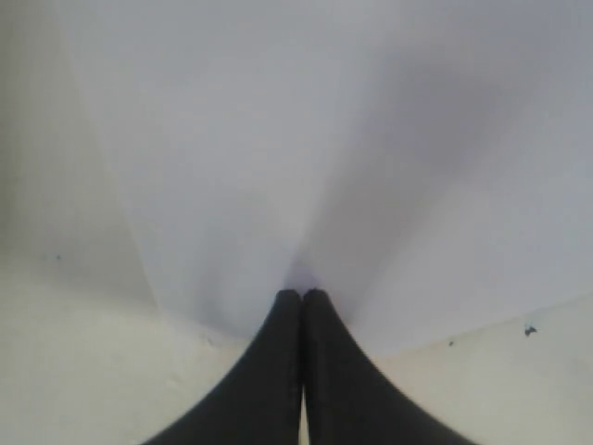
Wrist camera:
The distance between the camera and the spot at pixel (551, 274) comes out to 128 millimeters.
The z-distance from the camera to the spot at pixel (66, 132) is 113 millimeters.
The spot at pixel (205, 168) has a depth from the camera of 117 millimeters.
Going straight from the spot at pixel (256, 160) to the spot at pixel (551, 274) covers 87 millimeters.
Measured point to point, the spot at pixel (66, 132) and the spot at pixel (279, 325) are 71 millimeters apart.
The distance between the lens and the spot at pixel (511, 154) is 122 millimeters.
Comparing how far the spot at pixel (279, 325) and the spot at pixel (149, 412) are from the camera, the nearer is the spot at pixel (279, 325).
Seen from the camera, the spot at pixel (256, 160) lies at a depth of 118 millimeters.
